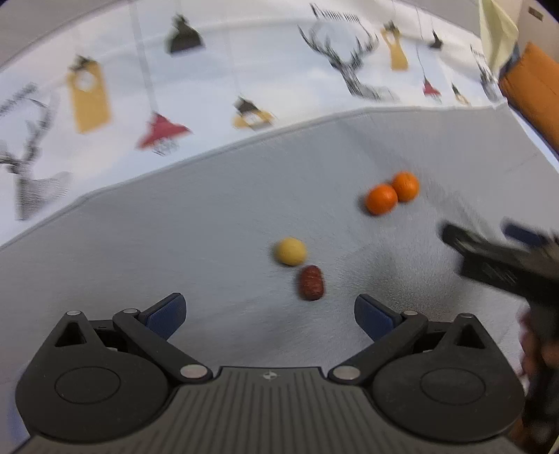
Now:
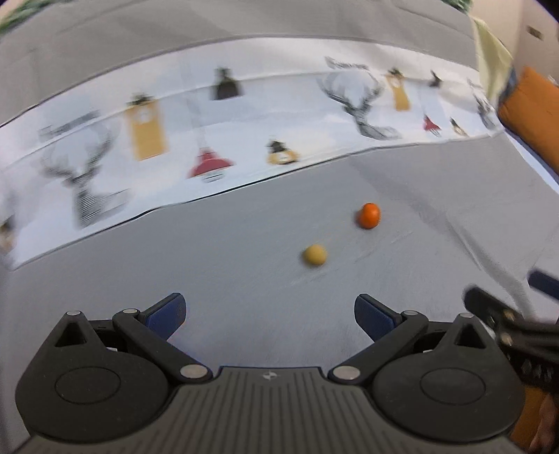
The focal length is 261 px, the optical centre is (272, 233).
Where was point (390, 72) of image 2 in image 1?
[385, 26]
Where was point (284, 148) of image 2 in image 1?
[253, 109]
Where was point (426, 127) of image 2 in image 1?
[426, 92]
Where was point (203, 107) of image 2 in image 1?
[155, 64]
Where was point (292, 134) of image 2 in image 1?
[265, 91]
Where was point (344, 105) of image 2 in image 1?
[331, 60]
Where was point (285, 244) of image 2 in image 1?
[251, 236]
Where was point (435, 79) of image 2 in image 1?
[436, 40]
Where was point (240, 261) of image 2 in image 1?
[190, 261]
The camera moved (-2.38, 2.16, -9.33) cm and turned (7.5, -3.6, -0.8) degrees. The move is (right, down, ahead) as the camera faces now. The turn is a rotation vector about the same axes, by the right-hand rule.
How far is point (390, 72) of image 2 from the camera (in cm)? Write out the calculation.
In image 1: (385, 26)
Lens distortion: too large to triangulate
Depth ~ 52.2 cm
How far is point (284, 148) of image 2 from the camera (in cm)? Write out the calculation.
In image 1: (253, 109)
Lens distortion: too large to triangulate
Depth ~ 48.8 cm
